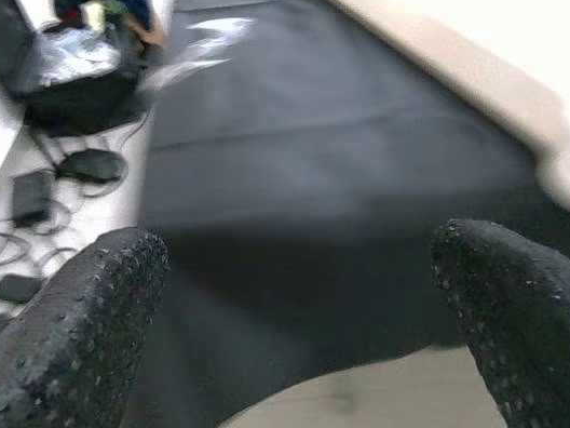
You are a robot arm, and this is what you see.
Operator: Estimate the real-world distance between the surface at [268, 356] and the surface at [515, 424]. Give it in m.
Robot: 0.178 meters or so.
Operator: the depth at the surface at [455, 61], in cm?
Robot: 29.1 centimeters from the camera.
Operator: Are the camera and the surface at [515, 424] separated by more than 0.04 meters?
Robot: yes
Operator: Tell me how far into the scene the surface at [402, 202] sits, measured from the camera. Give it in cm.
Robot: It's 21.8 centimeters away.
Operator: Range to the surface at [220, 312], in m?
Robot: 0.227 meters or so.
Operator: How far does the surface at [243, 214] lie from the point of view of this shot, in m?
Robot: Depth: 0.215 meters.
